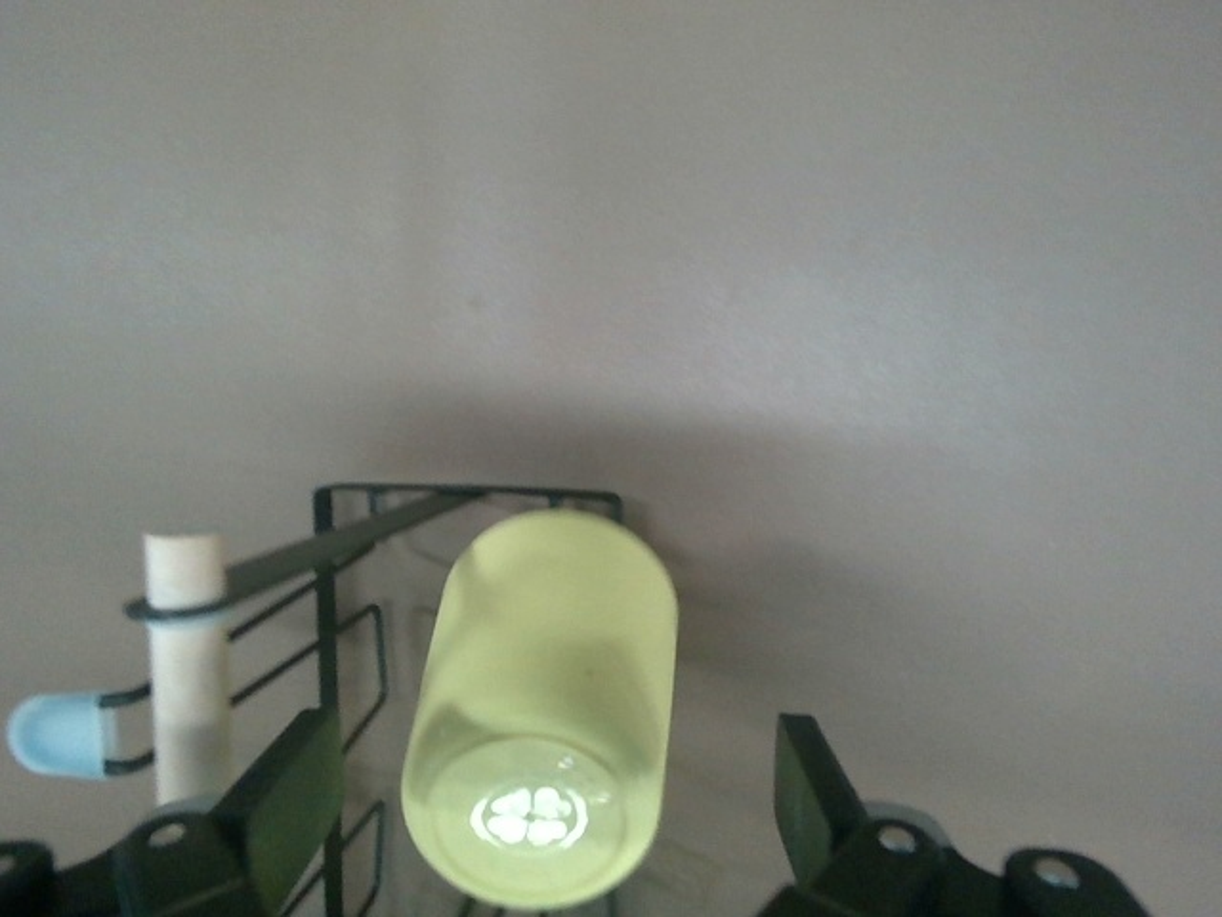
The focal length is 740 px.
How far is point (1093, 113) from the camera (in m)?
0.266
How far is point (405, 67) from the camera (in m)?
0.298
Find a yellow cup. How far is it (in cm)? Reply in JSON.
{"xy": [543, 707], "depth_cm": 15.6}
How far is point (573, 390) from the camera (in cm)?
30.2
